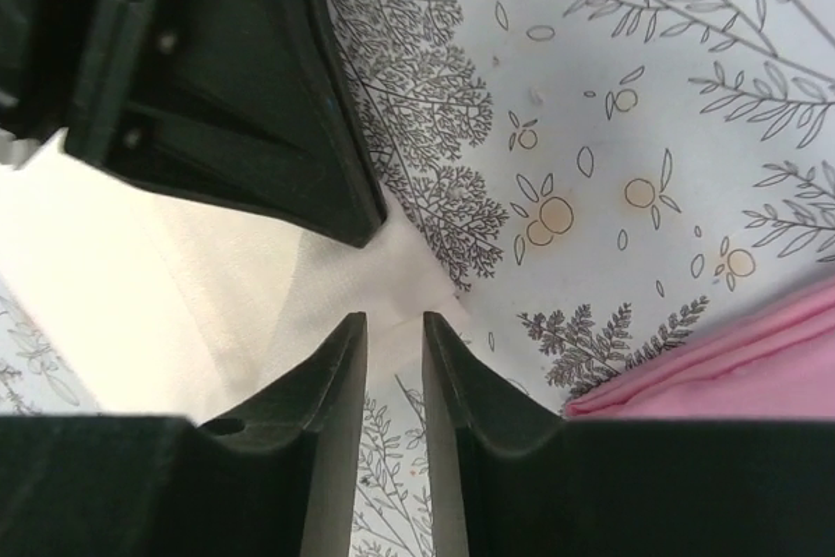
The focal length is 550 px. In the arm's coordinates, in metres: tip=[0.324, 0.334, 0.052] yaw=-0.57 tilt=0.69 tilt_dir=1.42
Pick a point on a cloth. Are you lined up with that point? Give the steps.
Cloth: pixel (775, 366)
Where the gripper would land if lowered vertically: (432, 283)
Error right in the image ≈ 0.098 m
Error up in the image ≈ -0.008 m
Image right, in the arm's axes = (cos(yaw), sin(yaw)) = (cos(-0.57), sin(-0.57)) = (0.842, -0.540)
Image up, in the arm's axes = (-sin(yaw), cos(yaw)) = (0.540, 0.842)
Move = error right · image right + error up · image up = 0.098 · (0.842, -0.540) + (-0.008) · (0.540, 0.842) = (0.078, -0.060) m
New position = tip + move = (0.324, 0.334) + (0.078, -0.060) = (0.402, 0.274) m
Length of the move = √(0.078² + (-0.060)²) = 0.098 m
Lined up (within 0.02 m)? 0.098 ≥ 0.02, so no
